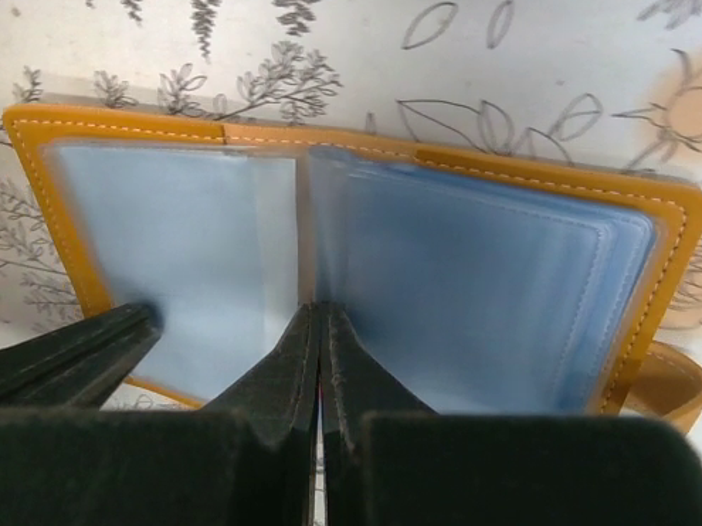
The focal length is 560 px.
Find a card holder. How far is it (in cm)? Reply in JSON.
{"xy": [507, 282], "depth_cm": 13.0}
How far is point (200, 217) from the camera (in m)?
0.15
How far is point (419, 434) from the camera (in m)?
0.03
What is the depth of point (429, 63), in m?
0.11
